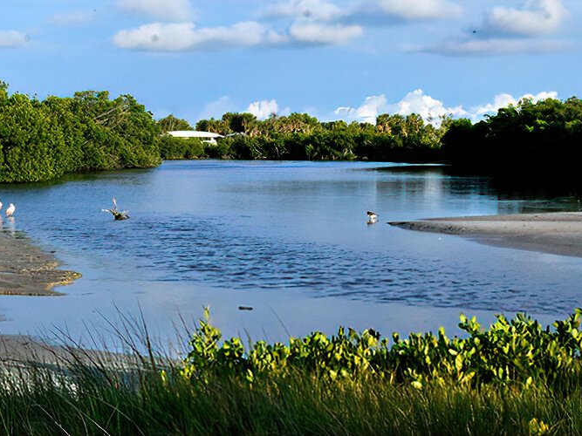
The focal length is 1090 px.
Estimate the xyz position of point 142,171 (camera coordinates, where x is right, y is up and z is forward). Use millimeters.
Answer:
(-10838, 3408, 79018)

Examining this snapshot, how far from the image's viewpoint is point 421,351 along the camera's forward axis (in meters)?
6.32

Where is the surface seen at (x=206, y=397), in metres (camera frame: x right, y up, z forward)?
(-0.35, -0.74, 4.50)

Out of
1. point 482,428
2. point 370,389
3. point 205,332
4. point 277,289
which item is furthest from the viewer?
point 277,289

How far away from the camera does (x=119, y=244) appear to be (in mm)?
21634

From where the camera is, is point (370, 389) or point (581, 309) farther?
point (581, 309)

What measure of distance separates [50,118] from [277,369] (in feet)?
197

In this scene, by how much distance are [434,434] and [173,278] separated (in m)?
12.0

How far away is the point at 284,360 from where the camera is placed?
6.05 m

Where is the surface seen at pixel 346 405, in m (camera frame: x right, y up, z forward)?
(0.23, -0.77, 4.48)

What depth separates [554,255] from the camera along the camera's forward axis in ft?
60.3

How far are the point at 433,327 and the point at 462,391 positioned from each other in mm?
6666

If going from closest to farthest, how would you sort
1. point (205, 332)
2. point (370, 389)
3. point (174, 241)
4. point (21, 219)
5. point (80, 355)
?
point (370, 389)
point (205, 332)
point (80, 355)
point (174, 241)
point (21, 219)

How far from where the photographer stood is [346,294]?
1426 cm

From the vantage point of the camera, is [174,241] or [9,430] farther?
[174,241]

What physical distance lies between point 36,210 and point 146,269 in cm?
1692

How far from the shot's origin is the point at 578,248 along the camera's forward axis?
1921cm

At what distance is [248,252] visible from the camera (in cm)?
2006

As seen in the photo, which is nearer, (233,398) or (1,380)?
(233,398)

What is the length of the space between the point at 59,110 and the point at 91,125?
443cm

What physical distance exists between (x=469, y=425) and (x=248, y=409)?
2.84 ft

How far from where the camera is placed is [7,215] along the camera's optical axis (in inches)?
1170

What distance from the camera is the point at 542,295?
13.9m
